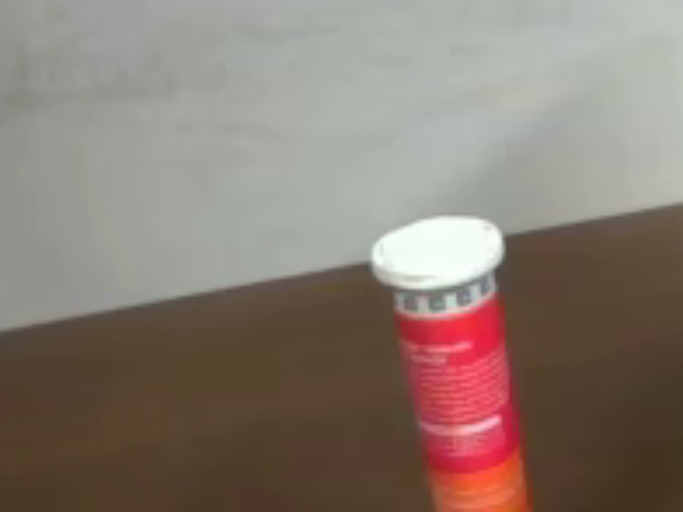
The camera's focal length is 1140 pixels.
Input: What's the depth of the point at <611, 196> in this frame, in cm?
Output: 63.2 centimetres
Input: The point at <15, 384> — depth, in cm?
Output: 59.4 centimetres
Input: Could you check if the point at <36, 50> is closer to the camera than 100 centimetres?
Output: Yes
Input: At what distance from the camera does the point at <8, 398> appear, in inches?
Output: 22.8 inches
